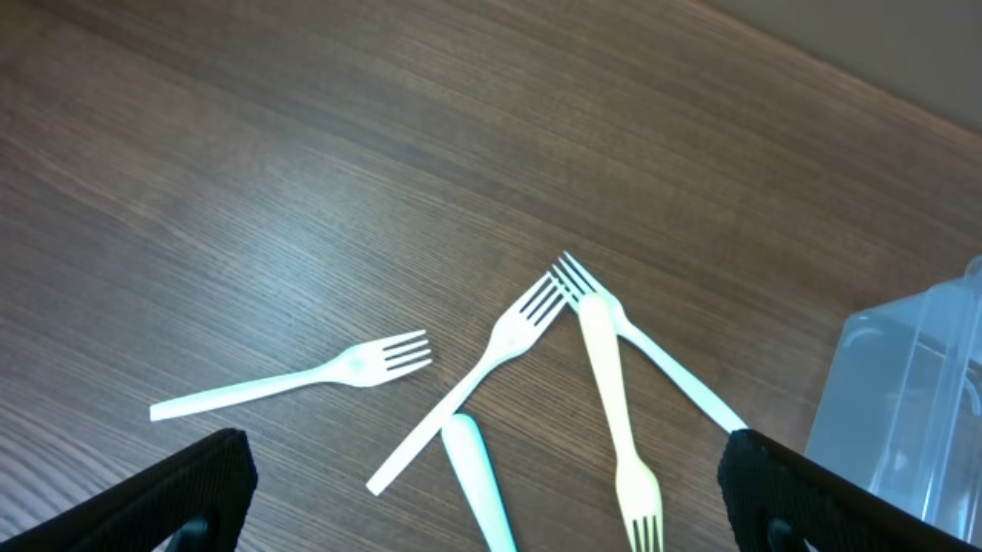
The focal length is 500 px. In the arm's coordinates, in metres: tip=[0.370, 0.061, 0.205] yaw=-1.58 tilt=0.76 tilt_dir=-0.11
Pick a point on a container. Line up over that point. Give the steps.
Container: pixel (895, 437)
Going straight down, the gripper lands at: (455, 436)
Gap right in the image ≈ 0.231 m
Gap up in the image ≈ 0.001 m
Image right, in the arm's axes = (cos(yaw), sin(yaw)) = (cos(-1.58), sin(-1.58)) = (-0.009, -1.000)
Image up, in the arm's axes = (-sin(yaw), cos(yaw)) = (1.000, -0.009)
Move = gap right × image right + gap up × image up = 0.231 × (-0.009, -1.000) + 0.001 × (1.000, -0.009) = (-0.001, -0.231) m
Goal = tip + move = (0.370, 0.061) + (-0.001, -0.231) = (0.369, -0.170) m
Length of the move = √((-0.001)² + (-0.231)²) = 0.231 m
Already lined up (within 0.02 m)? 0.231 ≥ 0.02, so no
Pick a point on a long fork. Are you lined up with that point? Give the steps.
Long fork: pixel (527, 319)
Going straight down, the gripper lands at: (455, 436)
Gap right in the image ≈ 0.044 m
Gap up in the image ≈ 0.072 m
Image right, in the arm's axes = (cos(yaw), sin(yaw)) = (cos(-1.58), sin(-1.58)) = (-0.009, -1.000)
Image up, in the arm's axes = (-sin(yaw), cos(yaw)) = (1.000, -0.009)
Move = gap right × image right + gap up × image up = 0.044 × (-0.009, -1.000) + 0.072 × (1.000, -0.009) = (0.072, -0.045) m
Goal = tip + move = (0.370, 0.061) + (0.072, -0.045) = (0.442, 0.016) m
Length of the move = √(0.072² + (-0.045)²) = 0.085 m
Lined up (within 0.02 m)? 0.085 ≥ 0.02, so no
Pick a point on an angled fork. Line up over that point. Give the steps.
Angled fork: pixel (373, 362)
Going straight down, the gripper lands at: (455, 436)
Gap right in the image ≈ -0.052 m
Gap up in the image ≈ 0.043 m
Image right, in the arm's axes = (cos(yaw), sin(yaw)) = (cos(-1.58), sin(-1.58)) = (-0.009, -1.000)
Image up, in the arm's axes = (-sin(yaw), cos(yaw)) = (1.000, -0.009)
Move = gap right × image right + gap up × image up = -0.052 × (-0.009, -1.000) + 0.043 × (1.000, -0.009) = (0.043, 0.052) m
Goal = tip + move = (0.370, 0.061) + (0.043, 0.052) = (0.413, 0.113) m
Length of the move = √(0.043² + 0.052²) = 0.067 m
Already lined up (within 0.02 m)? 0.067 ≥ 0.02, so no
